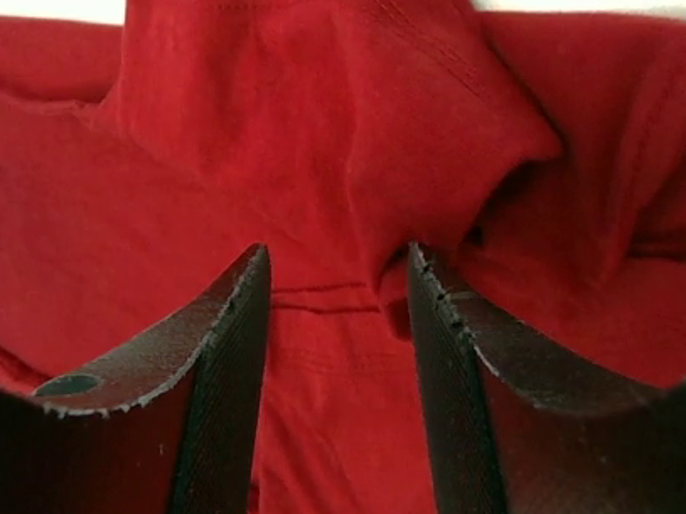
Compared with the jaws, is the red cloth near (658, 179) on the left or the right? I'd say right.
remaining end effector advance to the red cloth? 0.3 inches ahead.
